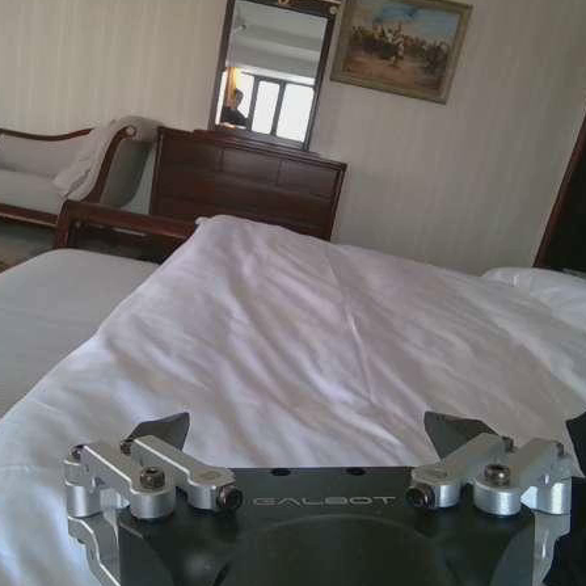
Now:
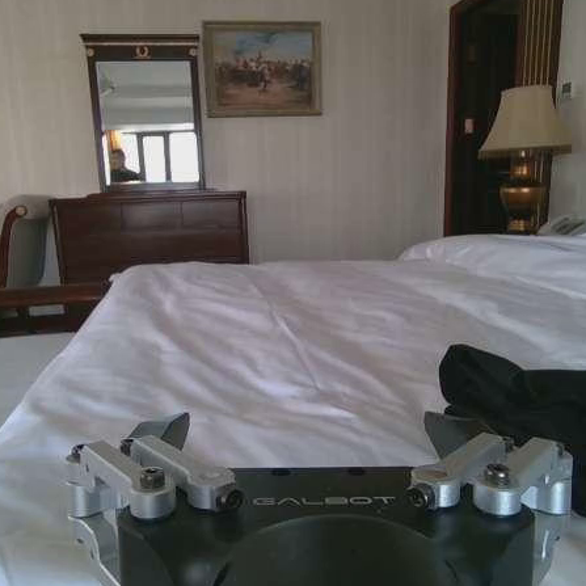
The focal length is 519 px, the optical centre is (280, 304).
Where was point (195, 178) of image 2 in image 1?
[301, 138]
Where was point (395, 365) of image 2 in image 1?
[451, 398]
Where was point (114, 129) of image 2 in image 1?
[235, 67]
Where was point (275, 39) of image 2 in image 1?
[420, 15]
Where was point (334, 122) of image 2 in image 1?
[456, 115]
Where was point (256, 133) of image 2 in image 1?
[373, 107]
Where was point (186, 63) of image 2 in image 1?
[324, 20]
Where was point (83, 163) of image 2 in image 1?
[198, 96]
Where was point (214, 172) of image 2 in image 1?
[320, 136]
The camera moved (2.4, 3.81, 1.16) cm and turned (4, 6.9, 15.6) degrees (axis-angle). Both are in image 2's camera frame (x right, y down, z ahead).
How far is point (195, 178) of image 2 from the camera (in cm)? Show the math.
Same point in image 1: (301, 138)
Lens distortion: small
Corrected for the turn = (301, 138) rotated by (-4, -6.9, -15.6) degrees = (199, 185)
Disparity in y = 185 - 178 = 7 px, too small to triangulate
Depth by eye: about 354.6 cm
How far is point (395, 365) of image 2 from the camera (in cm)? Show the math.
Same point in image 1: (451, 398)
Lens distortion: small
Corrected for the turn = (451, 398) rotated by (-4, -6.9, -15.6) degrees = (409, 391)
Disparity in y = 391 - 365 = 26 px
Pixels from centre = 391 - 304 = 87 px
Depth = (focal length * move down - pixels from centre * move ahead) / disparity = (519 * 3.81 - 87 * 1.16) / 26 = (1977.39 - 100.92) / 26 = 1876.47 / 26 = 72.2 cm
